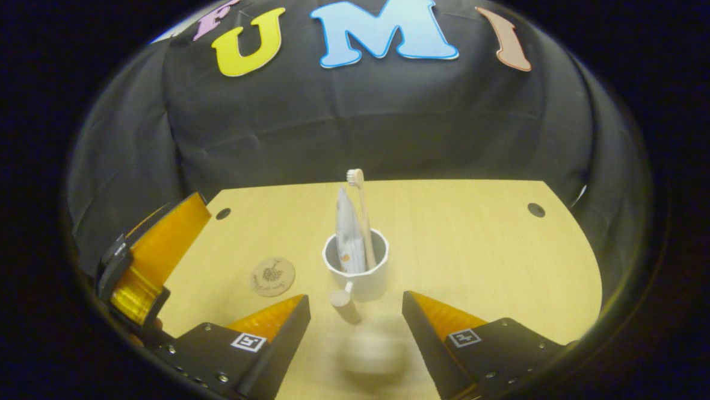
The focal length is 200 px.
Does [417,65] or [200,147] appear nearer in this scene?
[417,65]

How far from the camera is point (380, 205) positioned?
1.442 ft

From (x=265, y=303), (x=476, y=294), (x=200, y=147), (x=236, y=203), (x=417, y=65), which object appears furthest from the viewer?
(x=200, y=147)

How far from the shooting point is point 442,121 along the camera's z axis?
43.6 cm

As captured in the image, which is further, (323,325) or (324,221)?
(324,221)

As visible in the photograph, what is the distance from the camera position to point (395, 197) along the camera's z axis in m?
0.455

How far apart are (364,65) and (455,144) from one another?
0.343m

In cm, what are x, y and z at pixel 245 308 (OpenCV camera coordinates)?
(-18.6, 20.4, 23.8)

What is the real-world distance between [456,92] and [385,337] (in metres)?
0.590

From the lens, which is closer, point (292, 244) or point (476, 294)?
point (476, 294)

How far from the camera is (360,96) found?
1.449 feet

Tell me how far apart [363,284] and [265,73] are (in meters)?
0.654

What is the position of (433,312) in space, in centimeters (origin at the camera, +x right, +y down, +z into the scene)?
(5.2, 8.3, 9.9)

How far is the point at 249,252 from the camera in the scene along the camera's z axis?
35.3 centimetres

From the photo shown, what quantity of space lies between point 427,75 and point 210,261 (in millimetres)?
725

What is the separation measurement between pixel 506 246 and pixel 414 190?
10.53 inches

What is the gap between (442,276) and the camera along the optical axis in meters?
0.259

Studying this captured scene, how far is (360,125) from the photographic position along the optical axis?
1.616ft

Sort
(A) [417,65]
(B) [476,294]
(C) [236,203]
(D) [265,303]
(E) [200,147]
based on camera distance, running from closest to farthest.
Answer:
(B) [476,294]
(D) [265,303]
(A) [417,65]
(C) [236,203]
(E) [200,147]

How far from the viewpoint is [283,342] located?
0.074 meters

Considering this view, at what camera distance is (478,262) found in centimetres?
26.2

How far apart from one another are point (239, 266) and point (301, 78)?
557mm

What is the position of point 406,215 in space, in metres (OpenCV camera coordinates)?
(0.108, 0.036, 0.395)
